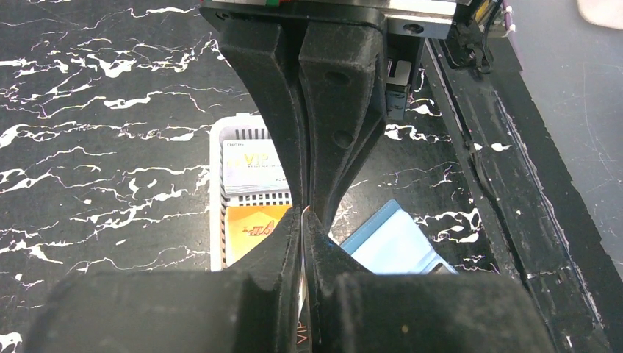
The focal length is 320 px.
How far away does the point at [550, 288] sit from the point where this was shot?
A: 62 centimetres
B: 37 centimetres
C: 104 centimetres
Answer: B: 37 centimetres
What distance separates the point at [151, 163] from the camera?
A: 36 centimetres
B: 75 centimetres
C: 324 centimetres
D: 156 centimetres
Answer: A: 36 centimetres
Which is closer: the point at [108, 268], the point at [613, 223]?
A: the point at [613, 223]
B: the point at [108, 268]
Answer: B: the point at [108, 268]
What's the range from the camera to the point at [44, 218]?
A: 33 centimetres
B: 16 centimetres
Answer: A: 33 centimetres
Let me know whether the point at [205, 47] is farther from the camera than 70 centimetres.
A: No
B: Yes
Answer: A: No
Estimate how far from the lens the point at [489, 68] is.
A: 46 centimetres
B: 25 centimetres
C: 8 centimetres
D: 14 centimetres
Answer: A: 46 centimetres
